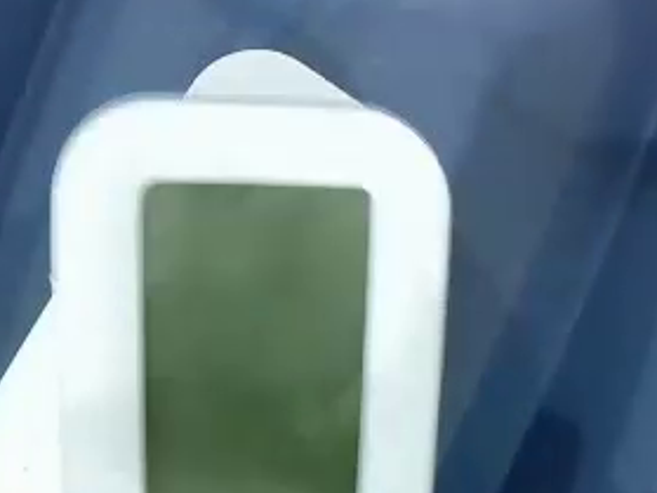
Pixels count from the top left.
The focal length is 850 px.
> The spot at pixel (177, 204) and the spot at pixel (465, 90): which one is nearer to the camera?
the spot at pixel (177, 204)
> I want to know how far the spot at pixel (413, 57) is from the camera.
9.8 inches
> What is the distance between the camera and the spot at pixel (387, 418)?
6.3 inches
> Camera-wise, the spot at pixel (267, 458) or the spot at pixel (554, 215), which is closer?
the spot at pixel (267, 458)
> Distance of the spot at pixel (295, 251) from the lens?
6.1 inches
> how far apart the spot at pixel (465, 90) and the spot at pixel (387, 418)
4.8 inches
